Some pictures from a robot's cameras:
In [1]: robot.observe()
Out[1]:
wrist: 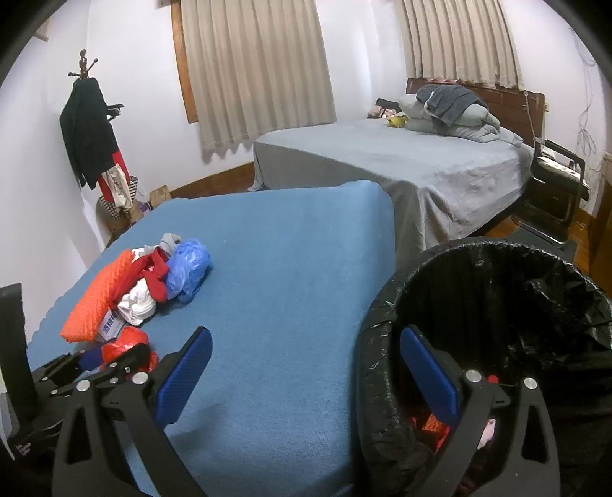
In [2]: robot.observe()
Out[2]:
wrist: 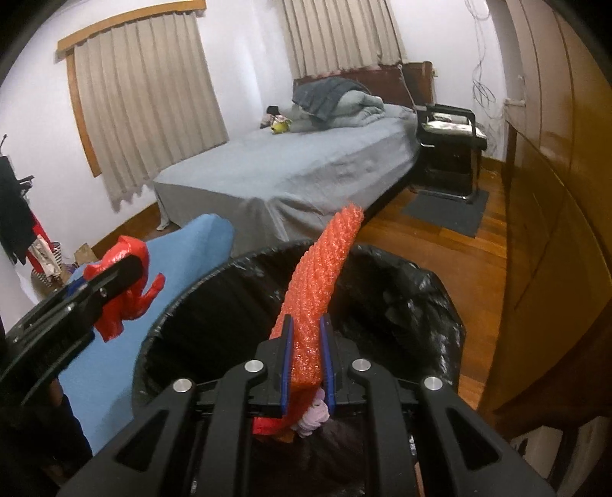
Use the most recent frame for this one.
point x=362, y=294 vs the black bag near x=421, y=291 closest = The black bag near x=421, y=291.
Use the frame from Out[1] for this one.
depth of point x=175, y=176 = 2.1 m.
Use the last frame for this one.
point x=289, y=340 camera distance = 0.1 m.
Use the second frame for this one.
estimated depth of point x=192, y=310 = 0.3 m.
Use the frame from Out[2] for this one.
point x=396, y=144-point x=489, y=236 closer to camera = Point x=489, y=236.
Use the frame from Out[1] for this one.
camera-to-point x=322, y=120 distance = 2.4 m.
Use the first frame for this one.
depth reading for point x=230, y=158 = 2.3 m.
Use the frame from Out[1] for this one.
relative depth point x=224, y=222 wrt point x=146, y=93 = -1.0 m.
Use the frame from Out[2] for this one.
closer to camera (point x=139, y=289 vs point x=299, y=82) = Point x=139, y=289.
